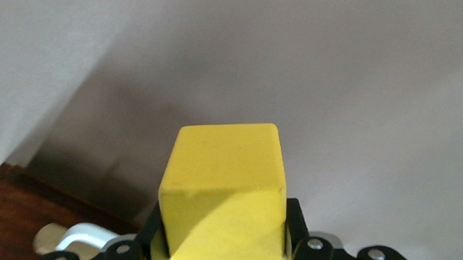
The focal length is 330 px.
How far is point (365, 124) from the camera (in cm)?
42.9
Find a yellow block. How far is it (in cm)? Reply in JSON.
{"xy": [223, 183], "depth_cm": 12.9}
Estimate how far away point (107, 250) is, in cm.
11.3
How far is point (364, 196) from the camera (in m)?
0.506
